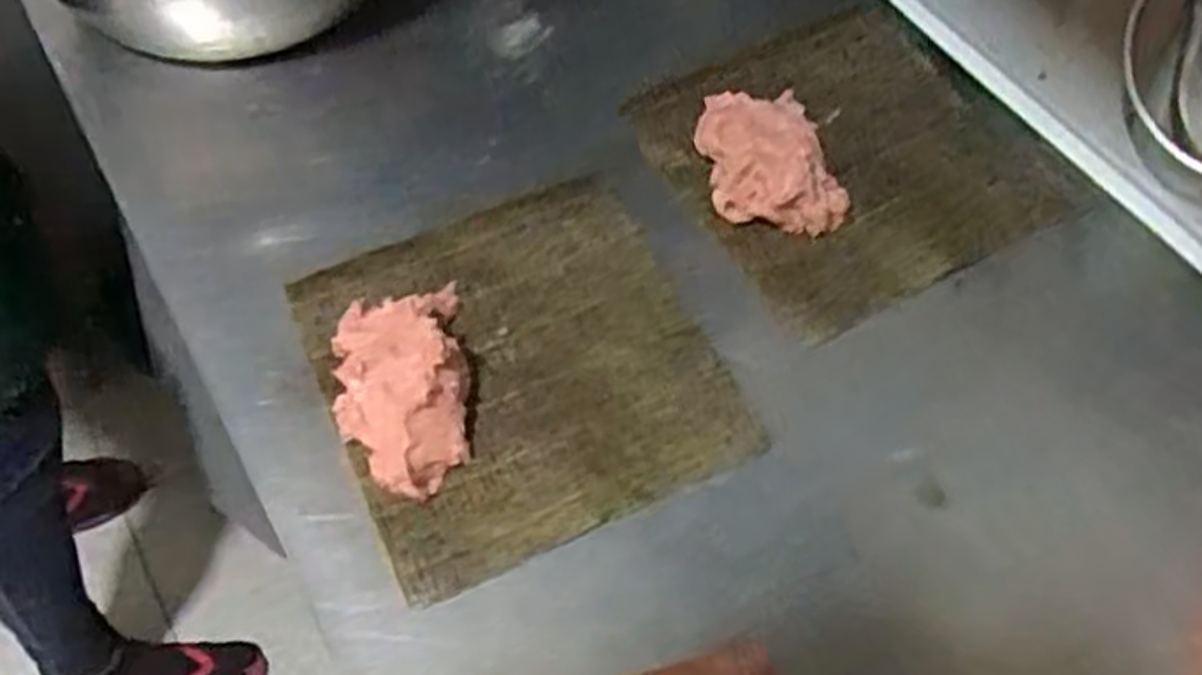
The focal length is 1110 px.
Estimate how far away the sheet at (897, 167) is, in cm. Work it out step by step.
Endpoints: (624, 108), (1093, 191)
Actual size: about 27.2 cm
Apparent size = sqrt((1093 - 624)^2 + (191 - 108)^2) = 476 px
Distance = focal length * actual size / apparent size = 1110 * 27.2 / 476 = 63.4 cm
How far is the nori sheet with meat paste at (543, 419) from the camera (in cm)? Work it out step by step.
Endpoints: (350, 468), (693, 315)
Actual size: about 18.5 cm
Apparent size = sqrt((693 - 350)^2 + (468 - 315)^2) = 376 px
Distance = focal length * actual size / apparent size = 1110 * 18.5 / 376 = 54.6 cm
